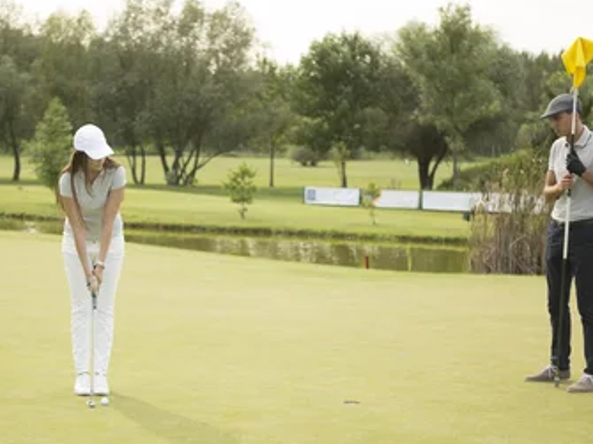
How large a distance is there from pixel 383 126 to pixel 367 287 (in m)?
63.0

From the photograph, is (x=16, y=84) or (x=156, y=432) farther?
(x=16, y=84)

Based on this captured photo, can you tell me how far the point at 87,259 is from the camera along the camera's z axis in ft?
26.8

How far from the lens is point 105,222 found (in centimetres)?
814

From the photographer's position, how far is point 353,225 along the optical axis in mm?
45663

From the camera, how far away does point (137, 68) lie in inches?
3118

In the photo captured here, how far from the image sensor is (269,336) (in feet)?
38.5

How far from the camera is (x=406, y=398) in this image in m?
8.65

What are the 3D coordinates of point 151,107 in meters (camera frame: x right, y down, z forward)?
(-10.05, -7.98, 78.60)

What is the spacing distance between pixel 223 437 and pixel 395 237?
114 ft

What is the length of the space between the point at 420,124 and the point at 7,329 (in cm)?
6856

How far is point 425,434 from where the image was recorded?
24.6 ft

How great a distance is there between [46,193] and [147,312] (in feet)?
167

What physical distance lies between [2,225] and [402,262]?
16.0 metres

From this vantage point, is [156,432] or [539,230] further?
[539,230]

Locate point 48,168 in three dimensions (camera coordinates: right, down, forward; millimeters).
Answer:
(-11587, -2501, 52681)

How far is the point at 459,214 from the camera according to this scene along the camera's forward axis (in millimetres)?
55062

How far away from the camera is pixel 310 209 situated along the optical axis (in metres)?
54.4

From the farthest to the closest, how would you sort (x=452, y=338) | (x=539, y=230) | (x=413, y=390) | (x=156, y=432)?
(x=539, y=230) > (x=452, y=338) > (x=413, y=390) > (x=156, y=432)

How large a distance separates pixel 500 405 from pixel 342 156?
6617cm

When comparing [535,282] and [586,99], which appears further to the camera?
[586,99]

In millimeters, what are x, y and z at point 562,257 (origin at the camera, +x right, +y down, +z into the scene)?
(2220, 301, 9751)

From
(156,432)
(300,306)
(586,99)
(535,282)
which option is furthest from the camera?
(586,99)
